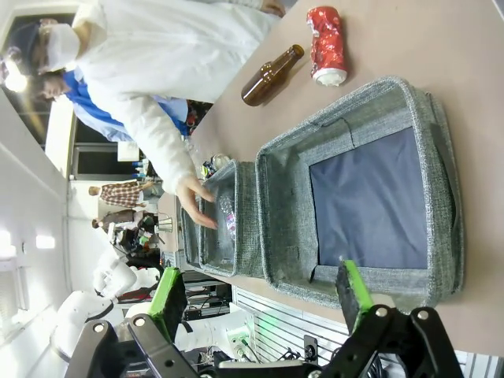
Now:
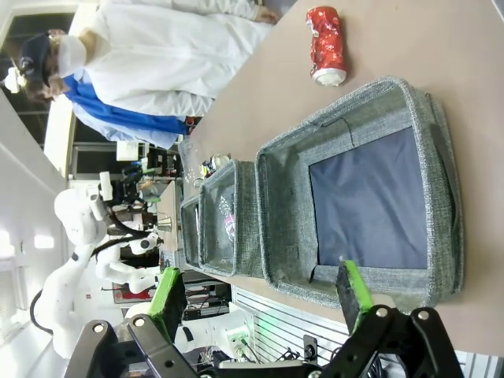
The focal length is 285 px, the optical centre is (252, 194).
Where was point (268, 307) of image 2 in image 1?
[268, 307]
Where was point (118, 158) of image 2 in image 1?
[119, 159]
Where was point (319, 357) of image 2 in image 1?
[319, 357]
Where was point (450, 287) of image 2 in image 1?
[450, 286]
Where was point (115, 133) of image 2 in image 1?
[116, 133]
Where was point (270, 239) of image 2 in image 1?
[270, 239]
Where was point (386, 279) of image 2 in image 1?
[386, 279]
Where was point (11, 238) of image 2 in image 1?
[12, 238]
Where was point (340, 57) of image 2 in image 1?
[341, 57]
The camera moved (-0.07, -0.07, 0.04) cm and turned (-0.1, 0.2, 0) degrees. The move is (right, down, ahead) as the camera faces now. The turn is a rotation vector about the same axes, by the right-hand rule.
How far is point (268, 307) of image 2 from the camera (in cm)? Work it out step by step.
In image 1: (268, 307)
Lens distortion: too large to triangulate
Depth ~ 89.3 cm
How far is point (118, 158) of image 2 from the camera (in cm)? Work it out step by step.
In image 1: (119, 159)
Lens distortion: too large to triangulate
Depth ~ 501.2 cm
